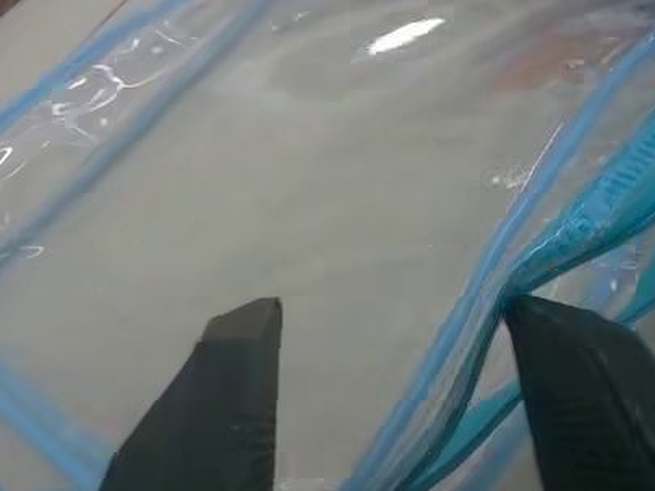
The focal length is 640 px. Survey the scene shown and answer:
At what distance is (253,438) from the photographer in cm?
6.7

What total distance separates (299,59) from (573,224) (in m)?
0.17

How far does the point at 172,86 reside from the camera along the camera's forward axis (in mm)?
259

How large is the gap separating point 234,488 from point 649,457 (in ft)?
0.13

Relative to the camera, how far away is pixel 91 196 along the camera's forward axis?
0.745ft

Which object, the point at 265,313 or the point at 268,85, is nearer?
the point at 265,313

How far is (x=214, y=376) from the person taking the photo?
7.3cm

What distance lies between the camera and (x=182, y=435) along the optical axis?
6.6 centimetres

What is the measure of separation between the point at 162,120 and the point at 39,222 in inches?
2.35

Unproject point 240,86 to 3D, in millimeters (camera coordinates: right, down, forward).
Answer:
(-33, -61, 249)

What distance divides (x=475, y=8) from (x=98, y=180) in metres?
0.15

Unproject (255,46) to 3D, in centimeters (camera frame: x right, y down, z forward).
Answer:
(-2.9, -8.1, 26.4)

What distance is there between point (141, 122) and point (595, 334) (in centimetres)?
20.9

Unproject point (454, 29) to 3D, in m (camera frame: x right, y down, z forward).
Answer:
(0.046, -0.079, 0.236)

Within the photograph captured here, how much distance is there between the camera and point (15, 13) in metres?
0.36

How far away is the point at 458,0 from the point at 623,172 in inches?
6.34

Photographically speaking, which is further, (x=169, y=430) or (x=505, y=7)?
(x=505, y=7)

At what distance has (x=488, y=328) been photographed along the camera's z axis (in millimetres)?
96

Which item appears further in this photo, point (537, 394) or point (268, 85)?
point (268, 85)

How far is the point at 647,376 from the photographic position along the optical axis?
69 mm

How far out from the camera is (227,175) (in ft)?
0.72
